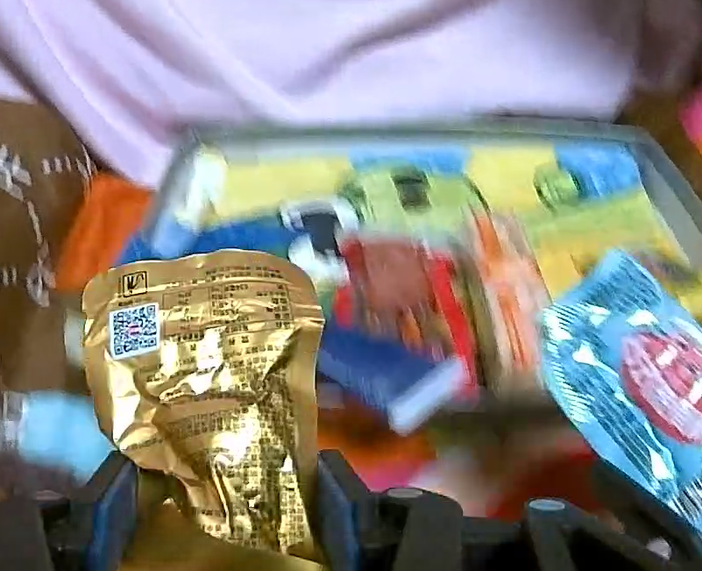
[request] From the viewpoint of this shot, is the spot at pixel 392,480 under 70 cm away? Return a boolean.
[reply] True
[request] Can you tell how far the spot at pixel 276,181 is from the camera? In centimeters, please. Roughly is fine.
[reply] 47
[request] From where this photo was taken, how far away is the spot at pixel 32,205? In centimeters, please. Roughly is fine.
[reply] 36
[request] Camera distance of the spot at pixel 601,51? In centimeters, please. Roughly is fine.
[reply] 53
